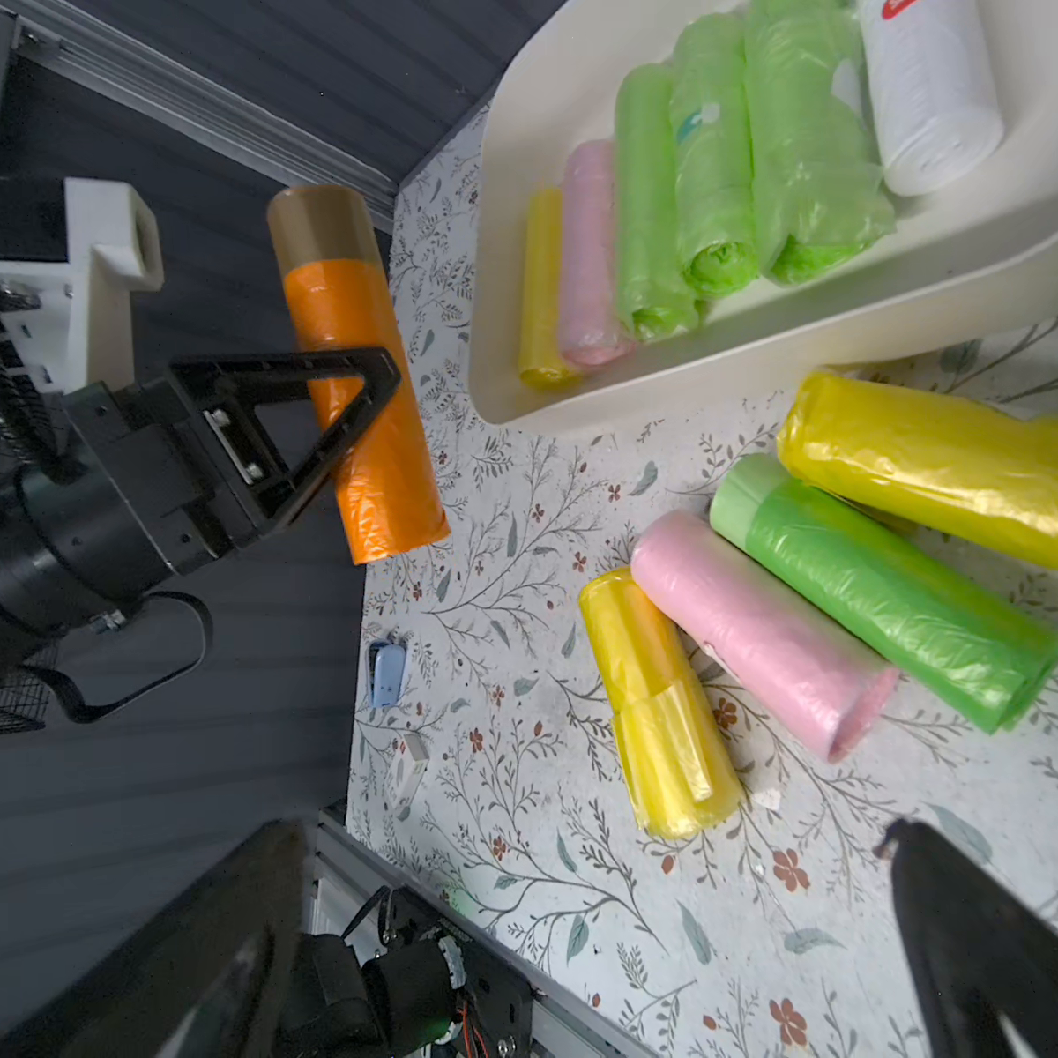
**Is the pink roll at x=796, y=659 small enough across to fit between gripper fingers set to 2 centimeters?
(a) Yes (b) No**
b

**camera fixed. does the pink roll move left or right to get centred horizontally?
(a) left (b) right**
a

